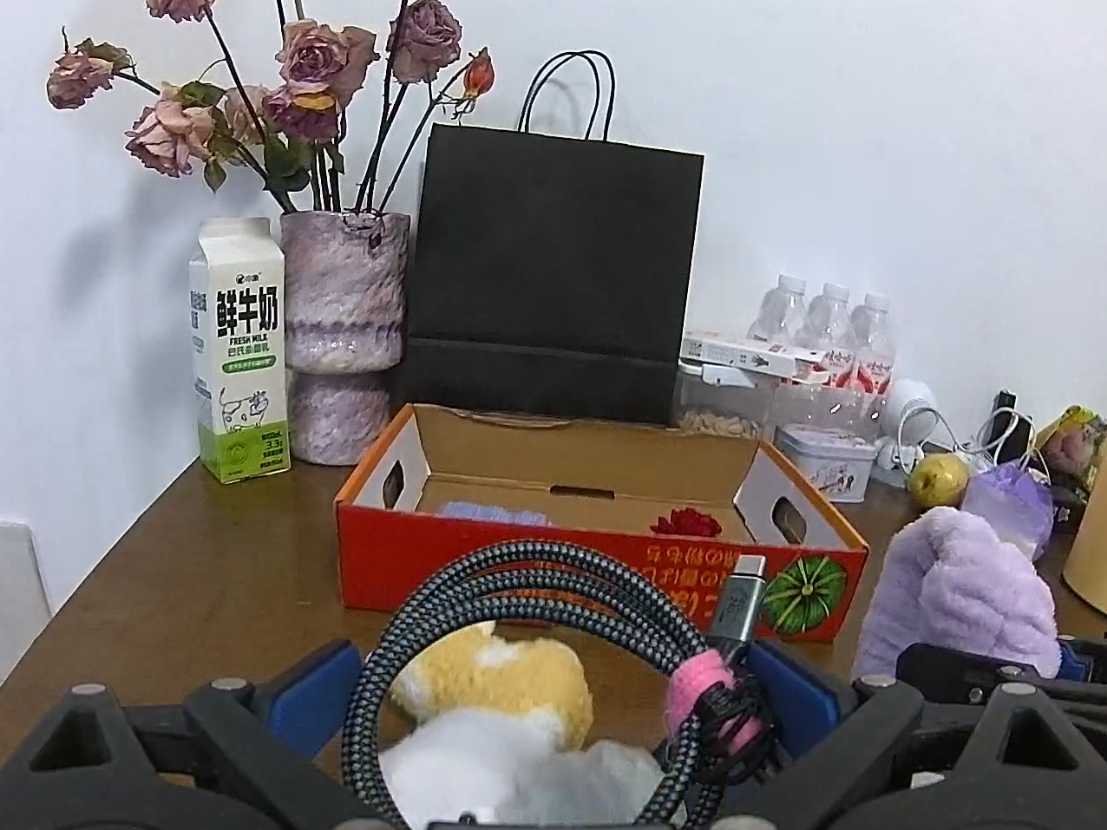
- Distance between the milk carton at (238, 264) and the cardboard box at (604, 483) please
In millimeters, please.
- 379 mm
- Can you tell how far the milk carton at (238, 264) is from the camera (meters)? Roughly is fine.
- 0.47 m or so.
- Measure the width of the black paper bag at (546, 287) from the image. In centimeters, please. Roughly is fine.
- I'd say 25 cm.
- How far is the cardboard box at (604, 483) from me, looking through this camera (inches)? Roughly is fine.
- Depth: 23 in.
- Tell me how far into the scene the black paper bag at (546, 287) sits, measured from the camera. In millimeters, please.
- Estimated at 564 mm.
